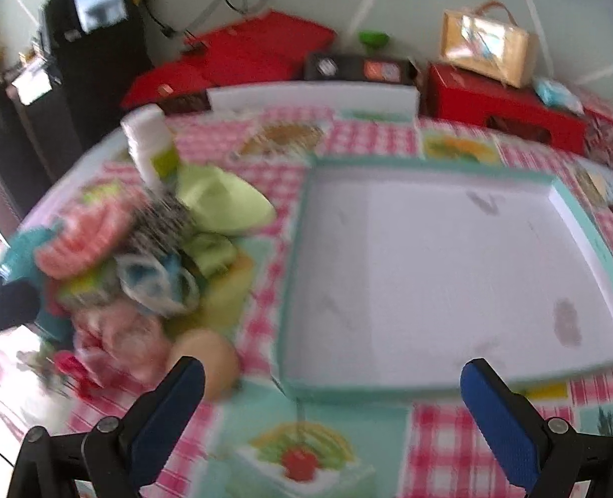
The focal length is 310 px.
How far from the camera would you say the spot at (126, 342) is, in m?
0.189 meters.
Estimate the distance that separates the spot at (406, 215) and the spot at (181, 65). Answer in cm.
70.1 centimeters.
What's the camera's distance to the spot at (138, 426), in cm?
6.2 centimeters.
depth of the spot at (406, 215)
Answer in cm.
27.6 centimeters.
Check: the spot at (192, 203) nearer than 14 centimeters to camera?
Nope.
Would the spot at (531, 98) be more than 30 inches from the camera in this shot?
Nope.
